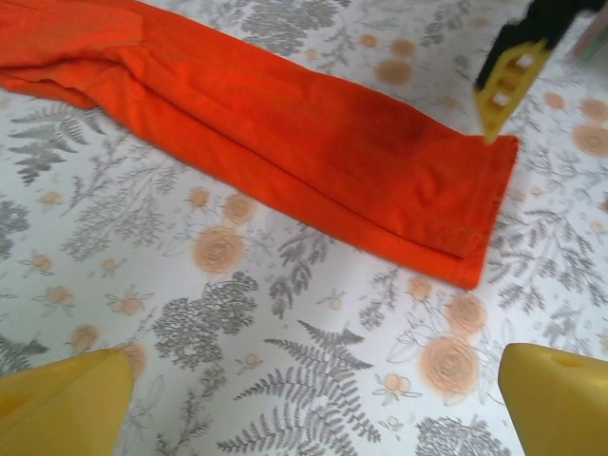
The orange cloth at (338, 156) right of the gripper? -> Yes.
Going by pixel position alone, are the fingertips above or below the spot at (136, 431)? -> Above.
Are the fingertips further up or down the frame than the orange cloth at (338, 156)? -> Down.
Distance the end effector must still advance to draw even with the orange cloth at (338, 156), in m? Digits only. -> 0.251
